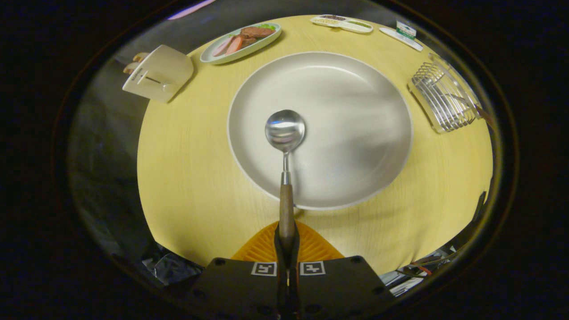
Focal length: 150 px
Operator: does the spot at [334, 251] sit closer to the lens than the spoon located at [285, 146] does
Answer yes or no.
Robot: yes
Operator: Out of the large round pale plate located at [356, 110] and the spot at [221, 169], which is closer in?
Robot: large round pale plate located at [356, 110]
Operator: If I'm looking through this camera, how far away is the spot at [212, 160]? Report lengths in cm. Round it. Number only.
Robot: 20
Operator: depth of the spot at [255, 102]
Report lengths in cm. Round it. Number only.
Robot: 18
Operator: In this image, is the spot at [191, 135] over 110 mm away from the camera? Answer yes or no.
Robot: yes
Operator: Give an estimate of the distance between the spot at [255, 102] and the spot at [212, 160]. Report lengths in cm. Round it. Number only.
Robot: 11
